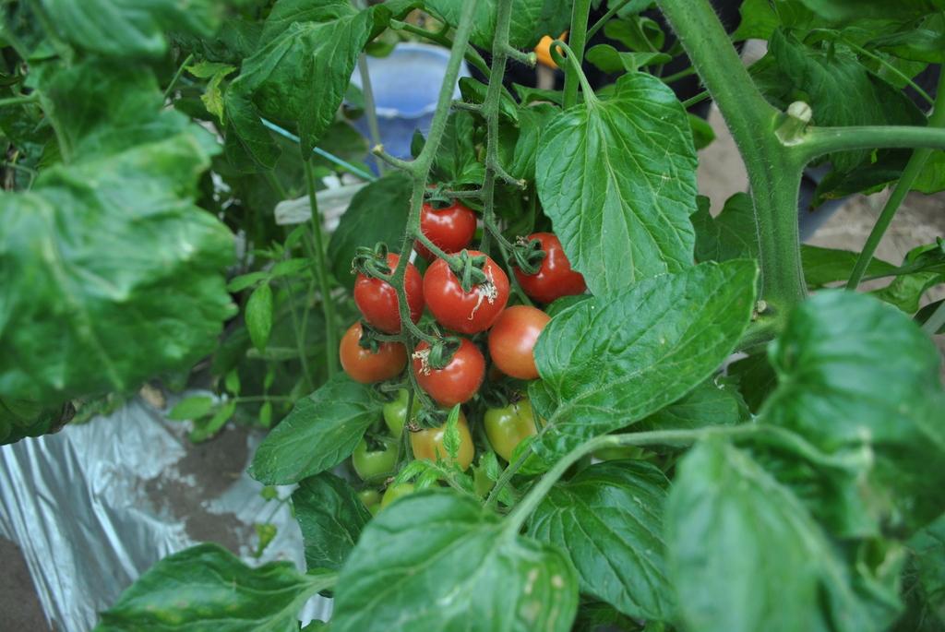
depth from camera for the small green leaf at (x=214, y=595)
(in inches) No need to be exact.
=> 12in
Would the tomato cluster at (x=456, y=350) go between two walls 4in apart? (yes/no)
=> yes
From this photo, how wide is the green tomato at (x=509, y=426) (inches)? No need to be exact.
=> 1in
